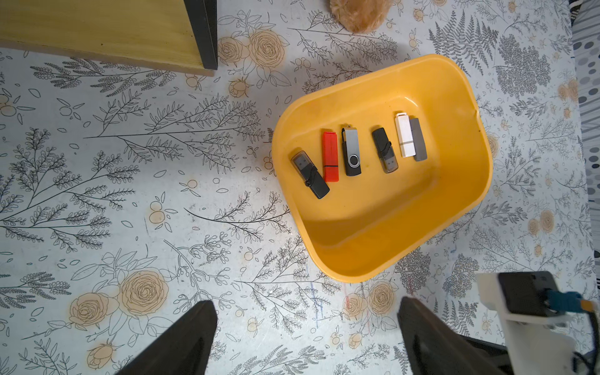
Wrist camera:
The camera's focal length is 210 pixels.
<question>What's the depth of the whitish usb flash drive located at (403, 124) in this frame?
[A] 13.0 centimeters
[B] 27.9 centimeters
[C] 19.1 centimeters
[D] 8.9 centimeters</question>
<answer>[B] 27.9 centimeters</answer>
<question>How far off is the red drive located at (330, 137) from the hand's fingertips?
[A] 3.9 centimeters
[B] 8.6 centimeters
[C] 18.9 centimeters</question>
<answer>[C] 18.9 centimeters</answer>
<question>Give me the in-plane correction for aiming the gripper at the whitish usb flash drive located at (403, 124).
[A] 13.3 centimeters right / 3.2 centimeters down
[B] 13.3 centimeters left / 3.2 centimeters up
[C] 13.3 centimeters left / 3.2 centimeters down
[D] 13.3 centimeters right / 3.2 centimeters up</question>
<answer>[D] 13.3 centimeters right / 3.2 centimeters up</answer>
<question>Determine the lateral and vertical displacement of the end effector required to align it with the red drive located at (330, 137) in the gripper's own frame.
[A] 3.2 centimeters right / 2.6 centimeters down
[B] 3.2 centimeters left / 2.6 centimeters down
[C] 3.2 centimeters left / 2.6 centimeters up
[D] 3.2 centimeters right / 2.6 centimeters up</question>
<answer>[D] 3.2 centimeters right / 2.6 centimeters up</answer>
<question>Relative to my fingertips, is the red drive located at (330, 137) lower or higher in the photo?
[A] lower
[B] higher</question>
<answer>[B] higher</answer>
